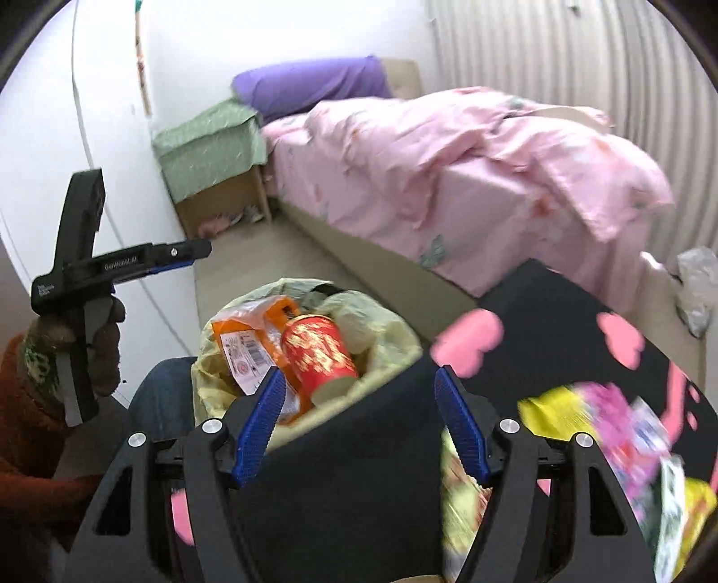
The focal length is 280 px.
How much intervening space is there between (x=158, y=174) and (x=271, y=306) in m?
1.394

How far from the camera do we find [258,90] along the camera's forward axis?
1.337 meters

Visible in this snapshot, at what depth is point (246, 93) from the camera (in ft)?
4.351

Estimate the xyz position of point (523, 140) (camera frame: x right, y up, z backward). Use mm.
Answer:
(279, 275, -355)

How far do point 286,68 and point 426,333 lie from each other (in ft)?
6.296

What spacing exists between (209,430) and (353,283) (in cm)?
107.6

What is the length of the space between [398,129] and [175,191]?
1.415m

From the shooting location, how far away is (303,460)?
0.562ft

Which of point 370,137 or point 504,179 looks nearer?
point 504,179

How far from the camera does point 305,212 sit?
1.309 m

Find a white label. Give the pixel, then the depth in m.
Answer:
(246,345), 0.289 m

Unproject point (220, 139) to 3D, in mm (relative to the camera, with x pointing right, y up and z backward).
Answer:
(-780, 906, -1215)

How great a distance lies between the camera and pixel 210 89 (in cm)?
125.8

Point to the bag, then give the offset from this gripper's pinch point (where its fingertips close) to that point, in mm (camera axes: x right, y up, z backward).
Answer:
(395, 341), offset (36, -5, -153)

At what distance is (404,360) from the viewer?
26.9 centimetres

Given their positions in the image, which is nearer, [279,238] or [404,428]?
[404,428]

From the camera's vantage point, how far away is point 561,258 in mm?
349

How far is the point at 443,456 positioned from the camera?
0.555 feet

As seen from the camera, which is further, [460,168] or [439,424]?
[460,168]
